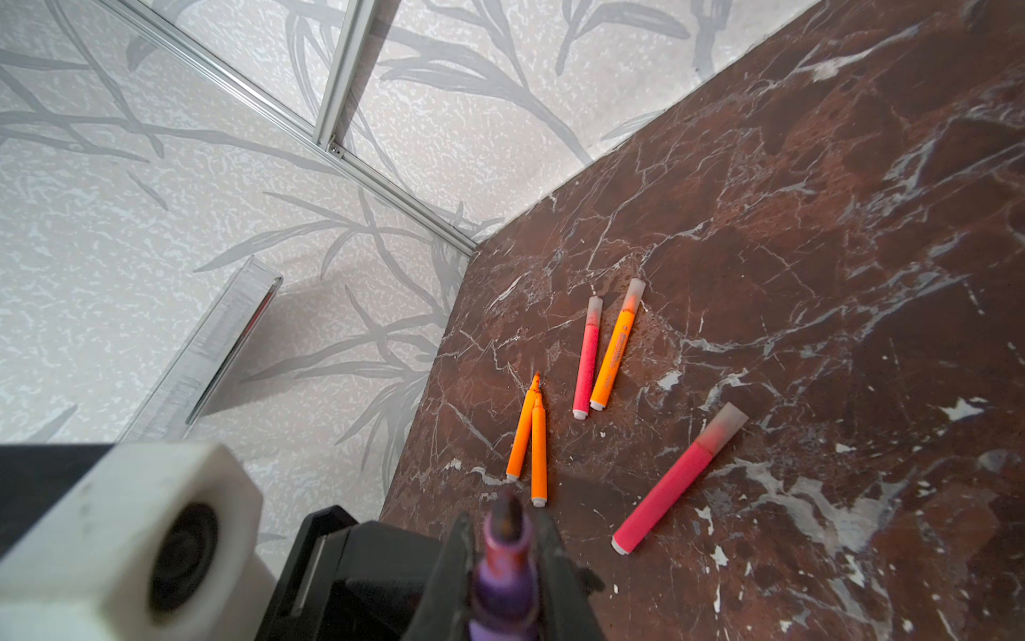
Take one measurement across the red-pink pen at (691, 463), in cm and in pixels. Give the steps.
Real span ≈ 13.1 cm
Edge pixels: (616, 550), (738, 409)
Span in pixels = √((738 − 616)² + (550 − 409)²) = 186 px
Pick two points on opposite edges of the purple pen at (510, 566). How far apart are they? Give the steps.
Real span ≈ 1.2 cm
Edge pixels: (477, 565), (535, 567)
Span in pixels = √((535 − 477)² + (567 − 565)²) = 58 px
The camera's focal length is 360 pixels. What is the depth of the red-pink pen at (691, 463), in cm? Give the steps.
Distance = focal length × real span ÷ span in pixels = 360 × 13.1 ÷ 186 = 25.4 cm
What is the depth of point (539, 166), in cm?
67.9
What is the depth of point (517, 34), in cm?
50.2
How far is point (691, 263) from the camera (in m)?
0.346
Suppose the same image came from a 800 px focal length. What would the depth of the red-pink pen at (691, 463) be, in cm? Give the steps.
Distance = focal length × real span ÷ span in pixels = 800 × 13.1 ÷ 186 = 56.3 cm
